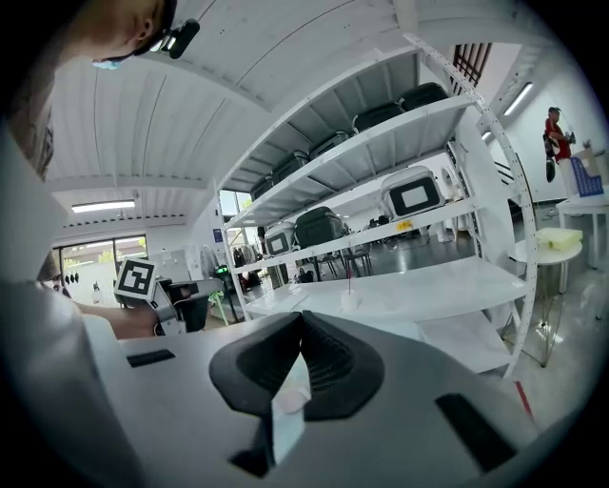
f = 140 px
In camera coordinates, the star stick located at (349, 279) has a depth of 1.22 metres.
For the surface at (394, 240) versus the surface at (302, 276), the deeper object is the surface at (394, 240).
The distance from the camera to the surface at (419, 259) exceeds that to the surface at (389, 193) by 1.55 metres.
